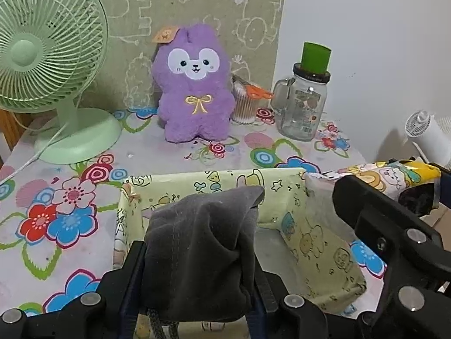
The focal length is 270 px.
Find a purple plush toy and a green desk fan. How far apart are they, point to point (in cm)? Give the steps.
Purple plush toy: at (190, 67), depth ≈ 43.2 cm
Green desk fan: at (34, 29), depth ≈ 24.6 cm
Difference across the image ≈ 18.7 cm
Depth difference = 43.2 - 24.6 = 18.6 cm
Straight-line distance = √(difference across the image² + depth difference²) = √(18.7² + 18.6²) = 26.4 cm
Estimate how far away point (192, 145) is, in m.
0.472
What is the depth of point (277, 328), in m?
0.067
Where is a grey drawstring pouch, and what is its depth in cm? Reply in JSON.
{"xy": [199, 239], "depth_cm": 8.8}
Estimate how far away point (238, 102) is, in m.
0.508
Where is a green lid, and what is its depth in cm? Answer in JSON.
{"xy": [316, 55], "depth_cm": 39.5}
